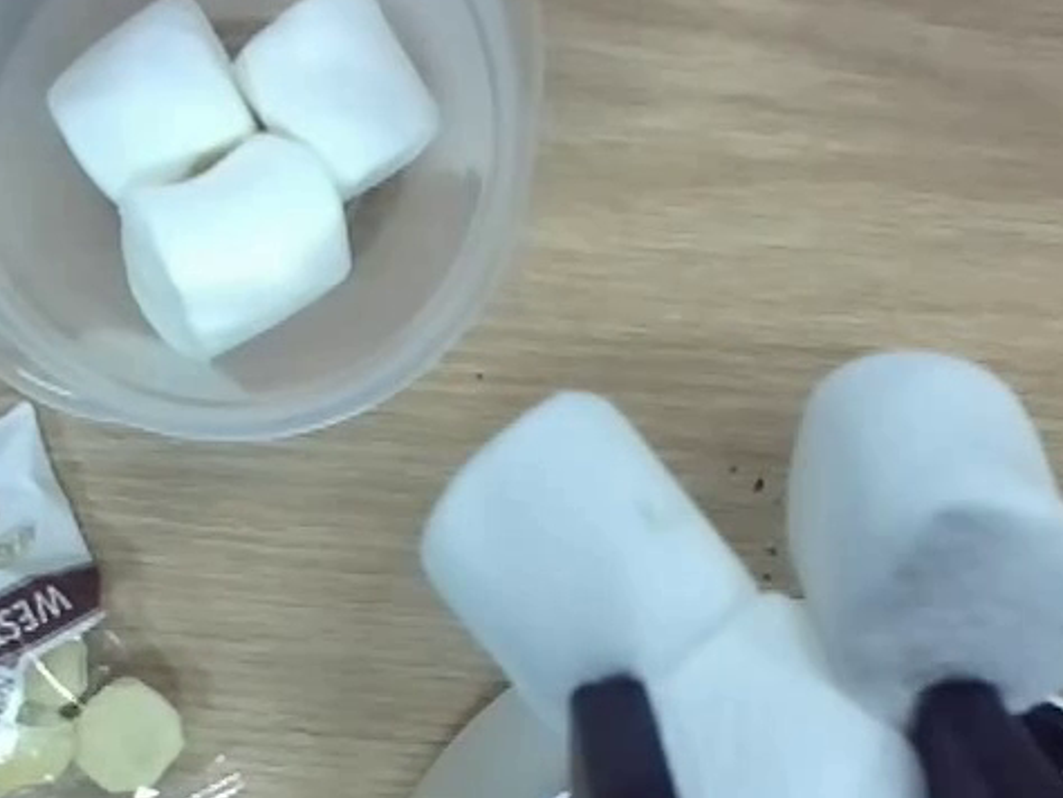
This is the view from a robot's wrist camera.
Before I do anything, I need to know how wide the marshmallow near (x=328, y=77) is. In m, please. About 0.022 meters across.
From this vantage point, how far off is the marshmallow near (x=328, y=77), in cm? Approximately 24.6 centimeters.
